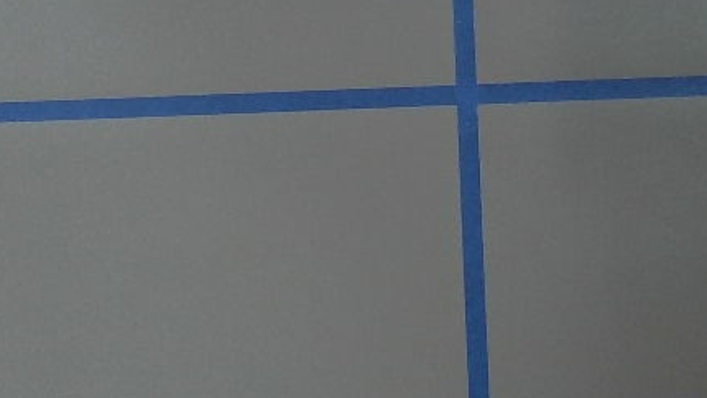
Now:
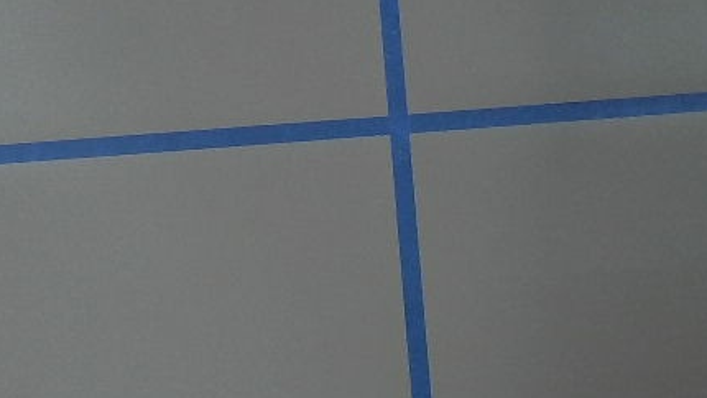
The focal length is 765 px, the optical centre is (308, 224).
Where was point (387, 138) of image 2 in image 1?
[454, 109]
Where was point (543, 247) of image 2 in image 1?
[613, 230]
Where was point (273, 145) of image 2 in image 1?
[334, 112]
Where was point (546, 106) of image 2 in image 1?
[623, 81]
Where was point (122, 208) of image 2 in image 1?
[174, 171]
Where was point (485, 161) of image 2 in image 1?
[556, 138]
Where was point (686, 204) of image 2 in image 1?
out of view
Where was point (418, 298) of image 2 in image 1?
[479, 277]
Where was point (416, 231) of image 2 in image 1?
[480, 207]
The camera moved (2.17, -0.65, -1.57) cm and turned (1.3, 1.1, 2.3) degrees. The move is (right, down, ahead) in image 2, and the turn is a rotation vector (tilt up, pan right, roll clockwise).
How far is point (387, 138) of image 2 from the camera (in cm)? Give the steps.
Match in image 1: (454, 109)
Lens distortion: small
Without the rotation = (454, 109) rotated by (-1.3, -1.1, -2.3) degrees = (434, 122)
Shift in x = 434 − 387 = 47 px
Pixels from centre = 434 − 308 = 126 px
Depth = (focal length × move right − pixels from centre × move ahead) ÷ shift = (765 × 2.17 − 126 × (-1.57)) ÷ 47 = (1660.05 − (-197.82)) ÷ 47 = 1857.87 ÷ 47 = 39.5 cm
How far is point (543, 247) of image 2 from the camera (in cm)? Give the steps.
Match in image 1: (613, 230)
Lens distortion: small
Without the rotation = (613, 230) rotated by (-1.3, -1.1, -2.3) degrees = (597, 235)
Shift in x = 597 − 543 = 54 px
Pixels from centre = 597 − 308 = 289 px
Depth = (focal length × move right − pixels from centre × move ahead) ÷ shift = (765 × 2.17 − 289 × (-1.57)) ÷ 54 = (1660.05 − (-453.73)) ÷ 54 = 2113.78 ÷ 54 = 39.1 cm
